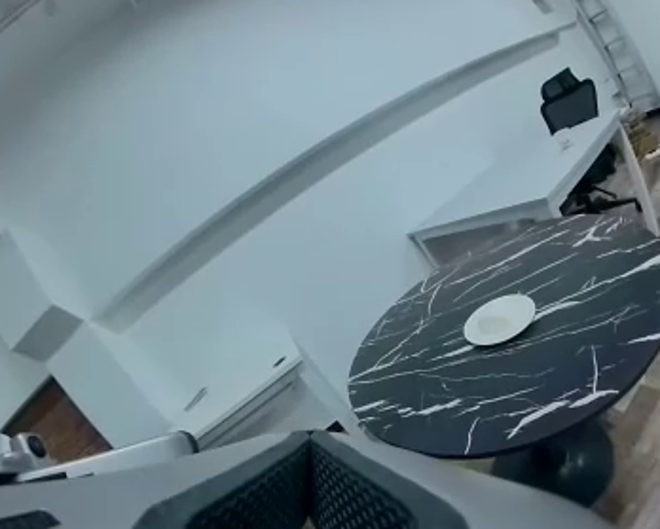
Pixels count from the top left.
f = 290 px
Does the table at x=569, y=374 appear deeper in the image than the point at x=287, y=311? no
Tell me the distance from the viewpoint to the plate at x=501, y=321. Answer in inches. 21.0 inches
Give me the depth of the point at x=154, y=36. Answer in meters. 1.327 meters
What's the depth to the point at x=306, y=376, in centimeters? 105.3 centimeters
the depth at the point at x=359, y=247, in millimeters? 1698 millimeters
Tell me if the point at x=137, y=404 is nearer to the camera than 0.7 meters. no
